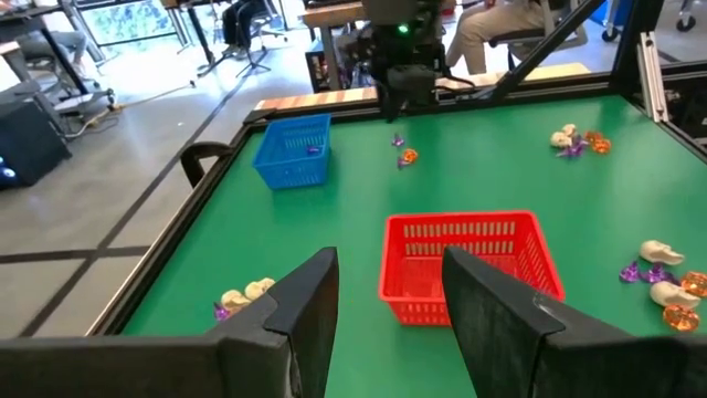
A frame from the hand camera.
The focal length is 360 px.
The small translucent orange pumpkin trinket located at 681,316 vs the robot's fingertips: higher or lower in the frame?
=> lower
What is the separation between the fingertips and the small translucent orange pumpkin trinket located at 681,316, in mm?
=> roughly 343 millimetres
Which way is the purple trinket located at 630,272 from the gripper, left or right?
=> right
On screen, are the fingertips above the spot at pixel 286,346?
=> yes
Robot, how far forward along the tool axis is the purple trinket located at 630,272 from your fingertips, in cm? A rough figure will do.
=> roughly 21 centimetres
